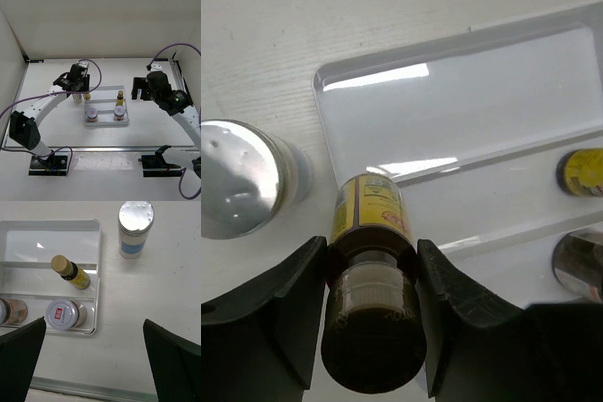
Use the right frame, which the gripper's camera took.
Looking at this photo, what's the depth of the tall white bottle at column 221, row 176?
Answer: 159mm
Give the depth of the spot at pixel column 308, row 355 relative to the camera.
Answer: 105mm
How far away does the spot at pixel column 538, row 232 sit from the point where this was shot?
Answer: 342mm
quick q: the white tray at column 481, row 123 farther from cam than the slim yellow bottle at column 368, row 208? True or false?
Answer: true
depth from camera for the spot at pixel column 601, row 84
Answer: 339mm
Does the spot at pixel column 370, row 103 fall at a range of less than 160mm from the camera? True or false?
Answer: false
